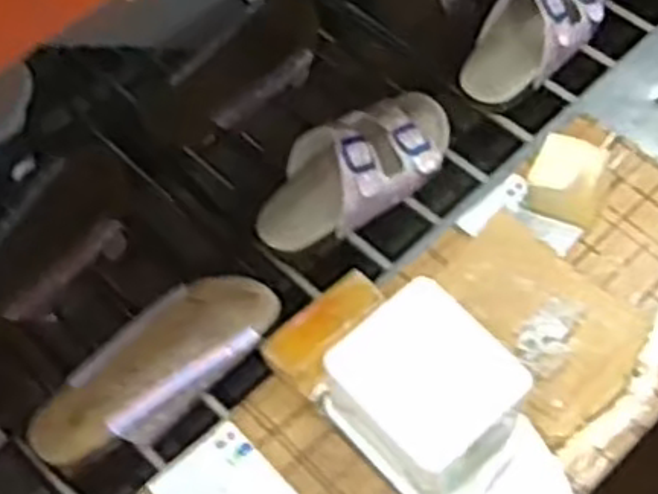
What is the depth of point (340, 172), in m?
0.813
